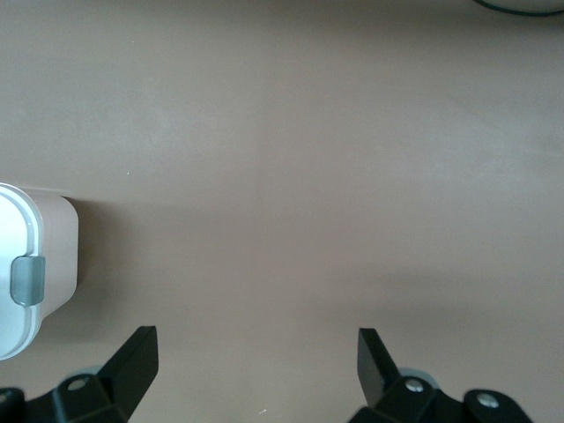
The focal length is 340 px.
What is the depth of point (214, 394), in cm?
62.2
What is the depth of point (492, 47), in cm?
57.8
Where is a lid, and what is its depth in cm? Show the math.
Location: (22, 263)
Opposite edges: (22, 191), (22, 349)
Apparent span = 349 - 191 = 158 px
Actual span ≈ 21.8 cm
Depth = focal length · actual span / apparent span = 340 · 21.8 / 158 = 46.9 cm
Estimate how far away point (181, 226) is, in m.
0.596
